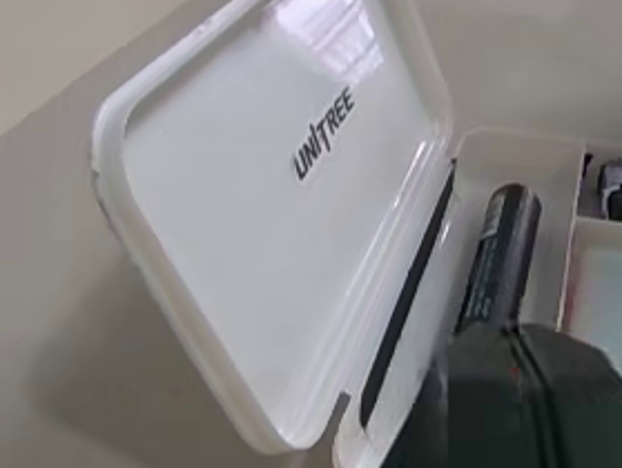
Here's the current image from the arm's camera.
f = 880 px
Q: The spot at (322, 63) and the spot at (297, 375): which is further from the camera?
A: spot at (322, 63)
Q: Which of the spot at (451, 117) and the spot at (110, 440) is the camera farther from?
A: spot at (451, 117)
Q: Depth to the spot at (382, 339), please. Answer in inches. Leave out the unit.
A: 9.0
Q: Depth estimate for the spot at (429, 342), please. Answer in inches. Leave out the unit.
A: 9.3
